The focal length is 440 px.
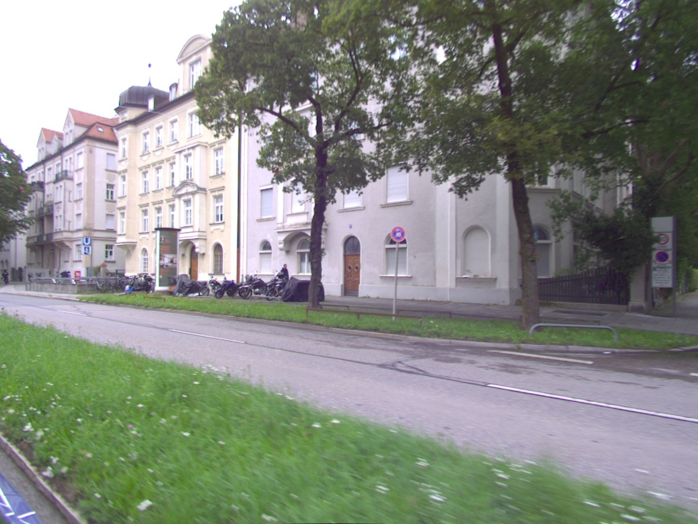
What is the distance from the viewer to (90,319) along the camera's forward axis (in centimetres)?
1475

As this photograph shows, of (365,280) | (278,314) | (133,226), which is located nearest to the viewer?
(278,314)

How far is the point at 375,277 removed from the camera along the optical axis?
23276 millimetres

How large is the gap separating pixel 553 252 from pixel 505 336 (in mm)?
10782

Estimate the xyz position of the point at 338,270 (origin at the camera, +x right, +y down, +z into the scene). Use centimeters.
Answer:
(-64, 46, 2498)

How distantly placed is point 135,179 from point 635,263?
41.3 metres

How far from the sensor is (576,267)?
58.5 ft

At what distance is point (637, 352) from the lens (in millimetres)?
9026

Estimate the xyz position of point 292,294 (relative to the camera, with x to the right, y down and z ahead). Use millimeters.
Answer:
(-2771, 1500, 20934)

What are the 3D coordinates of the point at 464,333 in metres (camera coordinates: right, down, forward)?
(2.64, 1.59, 10.10)

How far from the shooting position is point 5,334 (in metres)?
7.18

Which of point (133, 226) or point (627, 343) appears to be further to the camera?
point (133, 226)

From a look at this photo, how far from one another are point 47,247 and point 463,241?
58.6 m

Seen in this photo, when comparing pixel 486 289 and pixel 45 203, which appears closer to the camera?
pixel 486 289

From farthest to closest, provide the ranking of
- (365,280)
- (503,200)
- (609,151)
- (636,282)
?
(365,280) > (503,200) > (636,282) > (609,151)

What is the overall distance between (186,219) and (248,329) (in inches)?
1013

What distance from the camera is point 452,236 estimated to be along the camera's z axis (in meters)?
20.3

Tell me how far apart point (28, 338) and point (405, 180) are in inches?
717

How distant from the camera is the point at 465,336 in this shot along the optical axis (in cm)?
988

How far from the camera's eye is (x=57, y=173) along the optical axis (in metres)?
57.4

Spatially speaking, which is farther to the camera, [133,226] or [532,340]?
[133,226]

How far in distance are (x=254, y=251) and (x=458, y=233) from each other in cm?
1517

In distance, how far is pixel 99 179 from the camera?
51.1m
